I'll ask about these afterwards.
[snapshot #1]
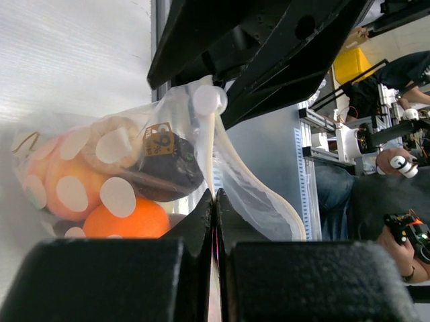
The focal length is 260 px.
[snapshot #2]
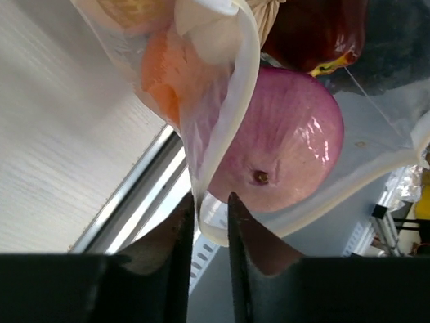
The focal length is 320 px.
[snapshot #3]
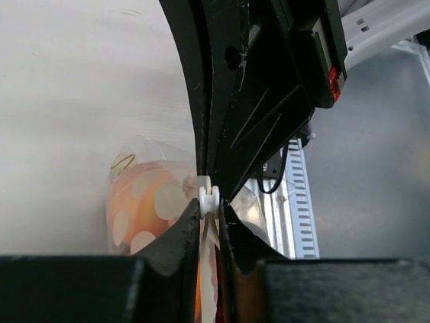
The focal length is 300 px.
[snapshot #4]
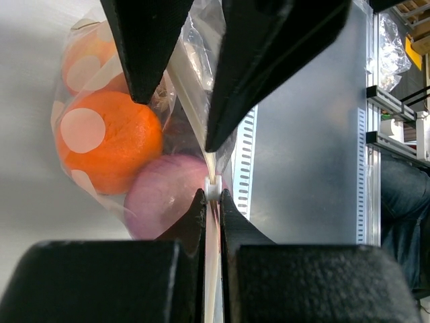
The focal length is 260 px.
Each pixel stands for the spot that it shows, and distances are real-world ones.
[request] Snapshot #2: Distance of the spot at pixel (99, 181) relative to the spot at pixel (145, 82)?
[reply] about 141 mm
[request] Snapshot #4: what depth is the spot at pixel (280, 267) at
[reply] about 33 mm
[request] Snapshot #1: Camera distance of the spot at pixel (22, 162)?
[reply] about 260 mm
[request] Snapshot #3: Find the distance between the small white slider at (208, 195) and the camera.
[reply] about 142 mm
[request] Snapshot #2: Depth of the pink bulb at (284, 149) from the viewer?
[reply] about 141 mm
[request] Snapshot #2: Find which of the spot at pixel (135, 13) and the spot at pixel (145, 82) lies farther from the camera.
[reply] the spot at pixel (145, 82)
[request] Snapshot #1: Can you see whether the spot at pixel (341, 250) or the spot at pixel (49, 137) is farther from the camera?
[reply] the spot at pixel (49, 137)
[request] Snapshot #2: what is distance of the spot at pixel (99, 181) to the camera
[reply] about 266 mm
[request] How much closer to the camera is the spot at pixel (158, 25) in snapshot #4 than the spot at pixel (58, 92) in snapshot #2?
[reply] 111 mm
